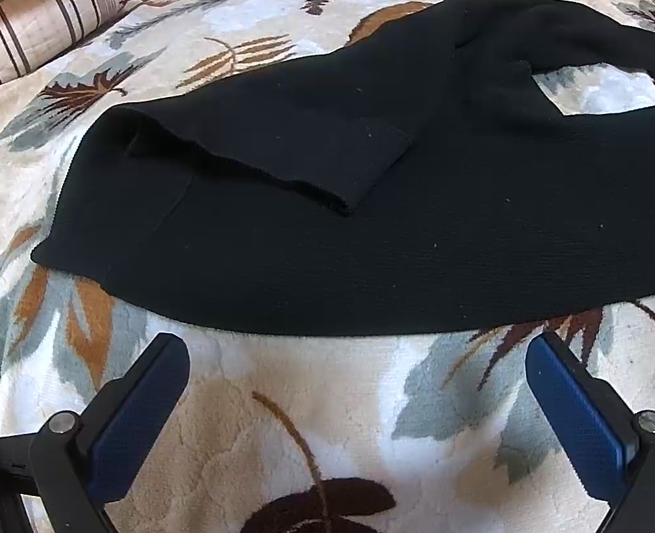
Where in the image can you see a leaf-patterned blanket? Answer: x=313, y=444
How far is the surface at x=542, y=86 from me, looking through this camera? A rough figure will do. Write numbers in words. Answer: twenty-five centimetres
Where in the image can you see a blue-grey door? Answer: not visible
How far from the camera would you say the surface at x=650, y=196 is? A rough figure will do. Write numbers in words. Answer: sixteen centimetres
